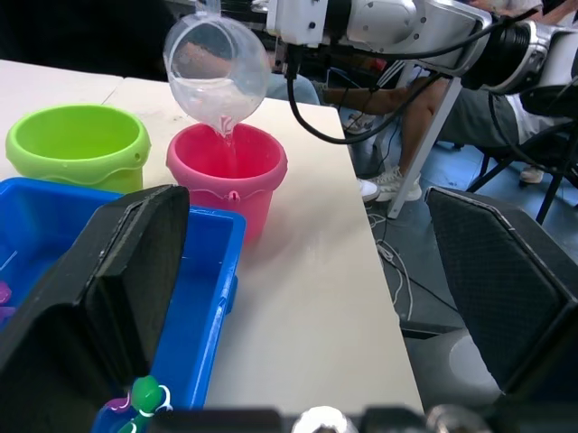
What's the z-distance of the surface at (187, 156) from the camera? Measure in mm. 329
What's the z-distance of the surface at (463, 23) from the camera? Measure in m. 0.296
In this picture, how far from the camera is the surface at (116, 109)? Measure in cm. 33.7
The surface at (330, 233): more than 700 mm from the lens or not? no
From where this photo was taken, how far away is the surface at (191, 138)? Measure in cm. 33.2
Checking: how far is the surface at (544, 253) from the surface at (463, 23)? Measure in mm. 307
